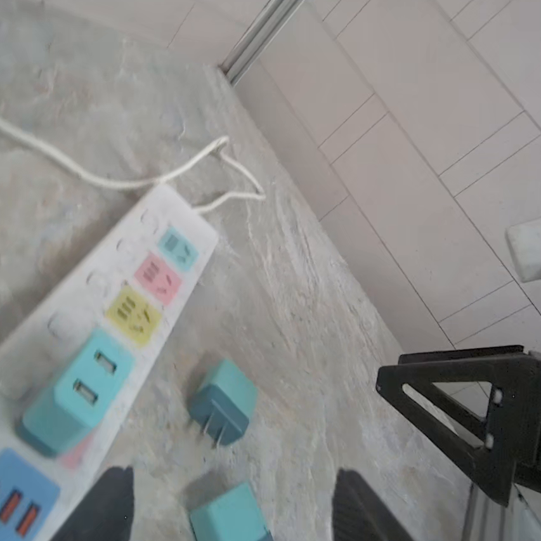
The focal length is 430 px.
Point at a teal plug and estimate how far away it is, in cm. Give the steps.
Position in the image: (67, 411)
Edges: (56, 378), (102, 418)
Size in pixels = √((102 - 56)² + (418 - 378)²) = 61 px
Actual size ≈ 2.6 cm
Depth = focal length × actual size / size in pixels = 430 × 2.6 / 61 = 18.3 cm
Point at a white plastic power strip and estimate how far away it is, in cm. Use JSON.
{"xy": [135, 279], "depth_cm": 30.8}
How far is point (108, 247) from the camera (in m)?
0.310
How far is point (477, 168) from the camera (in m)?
0.609
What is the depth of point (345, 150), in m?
0.711
